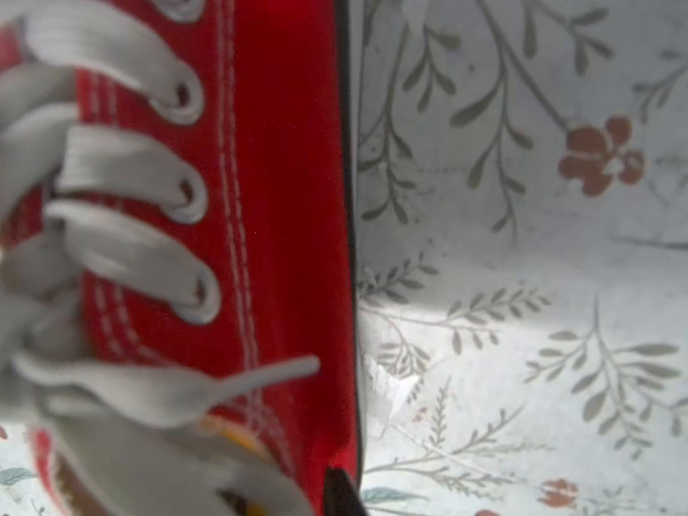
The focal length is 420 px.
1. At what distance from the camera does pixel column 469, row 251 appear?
124 mm
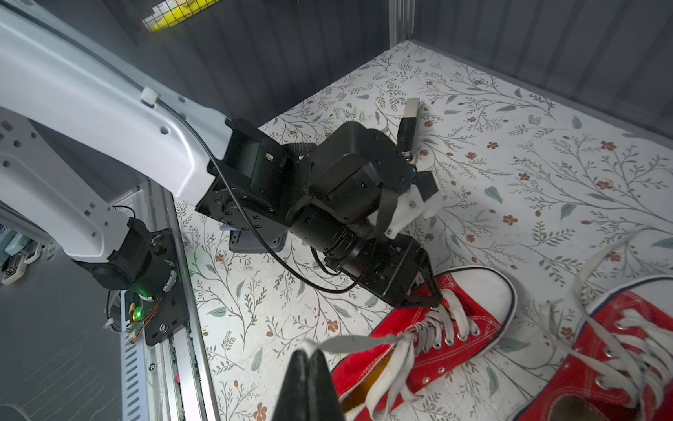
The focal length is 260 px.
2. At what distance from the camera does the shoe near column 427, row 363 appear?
272 mm
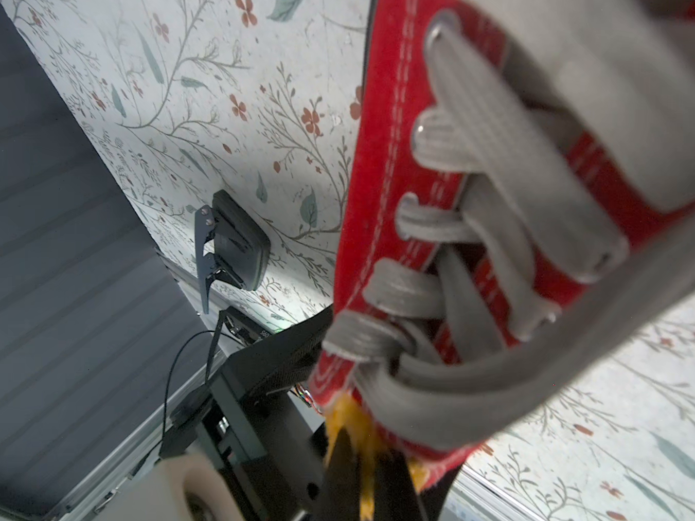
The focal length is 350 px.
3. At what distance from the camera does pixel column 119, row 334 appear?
613 mm
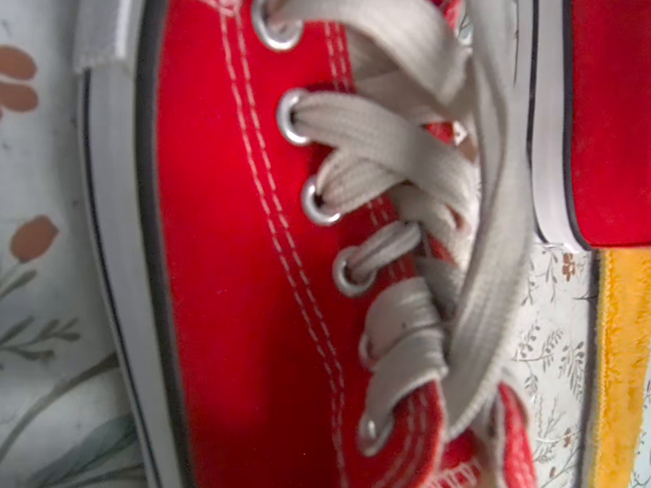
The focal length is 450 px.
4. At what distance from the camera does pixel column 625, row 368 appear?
288 mm
